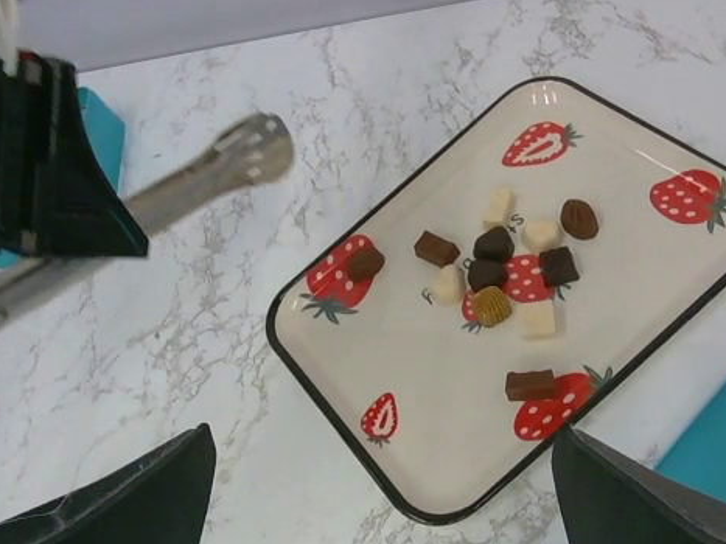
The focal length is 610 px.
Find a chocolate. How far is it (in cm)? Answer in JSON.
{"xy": [440, 252], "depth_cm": 50.9}
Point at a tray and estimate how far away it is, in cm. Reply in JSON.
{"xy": [406, 376], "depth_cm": 48.8}
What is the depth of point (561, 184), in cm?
51.2
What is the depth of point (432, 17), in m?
0.66
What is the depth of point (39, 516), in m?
0.09
